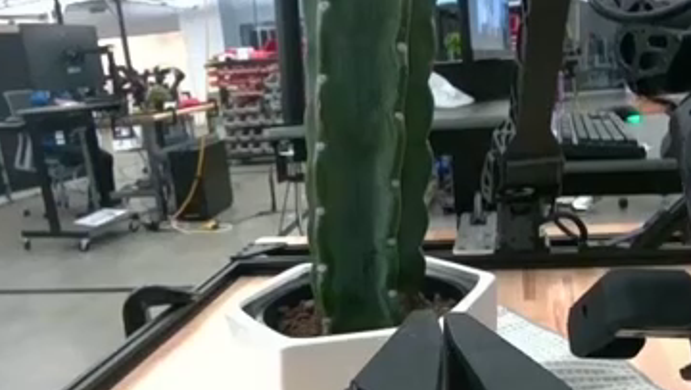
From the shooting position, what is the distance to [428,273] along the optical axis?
37.2cm

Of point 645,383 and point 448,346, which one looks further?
point 645,383

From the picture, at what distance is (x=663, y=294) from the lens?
26.4 cm

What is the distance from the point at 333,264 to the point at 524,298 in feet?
1.373

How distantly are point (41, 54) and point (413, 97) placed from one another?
4.857 m

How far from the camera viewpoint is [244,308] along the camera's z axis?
353 millimetres

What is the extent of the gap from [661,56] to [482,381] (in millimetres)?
284

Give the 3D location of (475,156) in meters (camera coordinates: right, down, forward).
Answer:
(0.204, -0.059, 0.971)

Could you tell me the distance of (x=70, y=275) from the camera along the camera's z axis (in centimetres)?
367.1

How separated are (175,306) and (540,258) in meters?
0.443

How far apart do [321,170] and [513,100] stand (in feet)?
1.386

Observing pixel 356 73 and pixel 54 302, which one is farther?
pixel 54 302

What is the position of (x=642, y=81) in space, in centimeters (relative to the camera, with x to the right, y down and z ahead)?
(15.4, -5.9, 31.7)

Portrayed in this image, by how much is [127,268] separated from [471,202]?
309.8cm

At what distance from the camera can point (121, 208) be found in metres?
4.741

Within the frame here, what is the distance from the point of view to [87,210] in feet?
15.965

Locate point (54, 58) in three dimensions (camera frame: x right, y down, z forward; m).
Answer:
(-2.088, -0.975, 4.656)

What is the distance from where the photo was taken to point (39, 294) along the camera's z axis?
3.405 meters

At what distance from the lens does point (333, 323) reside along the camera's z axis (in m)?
0.326

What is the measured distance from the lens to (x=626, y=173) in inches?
38.56

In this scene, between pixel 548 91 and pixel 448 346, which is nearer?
pixel 448 346

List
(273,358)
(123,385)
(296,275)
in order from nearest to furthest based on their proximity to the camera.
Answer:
(273,358)
(296,275)
(123,385)

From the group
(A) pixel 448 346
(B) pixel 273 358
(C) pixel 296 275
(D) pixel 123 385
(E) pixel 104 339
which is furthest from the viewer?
(E) pixel 104 339
